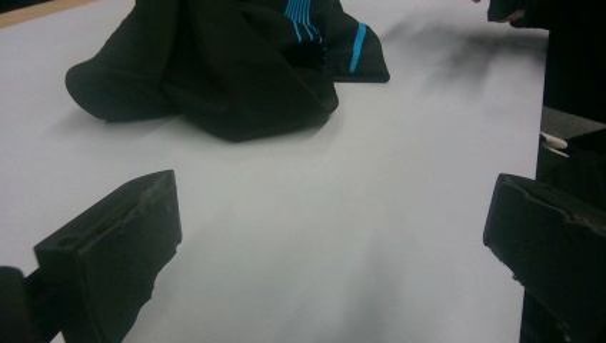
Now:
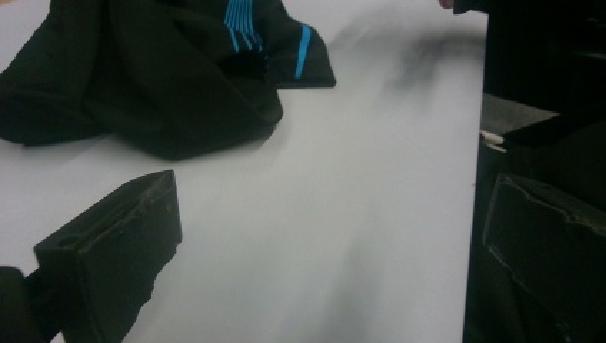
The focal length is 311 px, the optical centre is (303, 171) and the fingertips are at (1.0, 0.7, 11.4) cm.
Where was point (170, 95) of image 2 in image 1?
[237, 79]
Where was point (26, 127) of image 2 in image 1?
[109, 105]
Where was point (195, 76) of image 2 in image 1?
[260, 62]
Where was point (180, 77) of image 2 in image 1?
[247, 63]
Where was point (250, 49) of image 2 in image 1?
[312, 39]
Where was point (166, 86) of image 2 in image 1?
[234, 70]
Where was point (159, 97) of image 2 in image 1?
[227, 80]
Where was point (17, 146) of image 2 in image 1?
[101, 122]
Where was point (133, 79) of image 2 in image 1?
[205, 63]
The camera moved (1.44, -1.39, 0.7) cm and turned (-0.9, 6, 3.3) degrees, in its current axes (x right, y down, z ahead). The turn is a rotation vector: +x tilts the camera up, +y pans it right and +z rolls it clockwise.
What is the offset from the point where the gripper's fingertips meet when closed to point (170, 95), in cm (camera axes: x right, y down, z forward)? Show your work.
In image 1: (237, 79)
Lens distortion: small
Corrected for the turn = (237, 79) rotated by (0.9, -6, -3.3) degrees = (196, 76)
Shift in x = 196 - 170 = 26 px
Pixels from centre = 196 - 303 = -107 px
Depth = (focal length · move right - pixels from centre · move ahead) / shift = (311 · 1.44 - (-107) · 0.7) / 26 = (447.84 - (-74.9)) / 26 = 522.74 / 26 = 20.1 cm
Right of the camera = (x - centre x) · depth / focal length = (170 - 303) · 20.1 / 311 = -8.6 cm
Down from the camera = (y - centre y) · depth / focal length = (95 - 171) · 20.1 / 311 = -4.9 cm
Offset = (right, down, depth) - fingertips = (-8.6, -4.9, 20.1) - (1.0, 0.7, 11.4) = (-9.6, -5.6, 8.7) cm
Would the fingertips close on that exact spot? no
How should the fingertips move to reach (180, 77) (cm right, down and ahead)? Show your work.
In image 1: (247, 63)
Lens distortion: small
Corrected for the turn = (247, 63) rotated by (0.9, -6, -3.3) degrees = (206, 59)
Shift in x = 206 - 180 = 26 px
Pixels from centre = 206 - 303 = -97 px
Depth = (focal length · move right - pixels from centre · move ahead) / shift = (311 · 1.44 - (-97) · 0.7) / 26 = (447.84 - (-67.9)) / 26 = 515.74 / 26 = 19.8 cm
Right of the camera = (x - centre x) · depth / focal length = (180 - 303) · 19.8 / 311 = -7.8 cm
Down from the camera = (y - centre y) · depth / focal length = (77 - 171) · 19.8 / 311 = -6.0 cm
Offset = (right, down, depth) - fingertips = (-7.8, -6.0, 19.8) - (1.0, 0.7, 11.4) = (-8.8, -6.7, 8.4) cm
Would the fingertips close on that exact spot? no
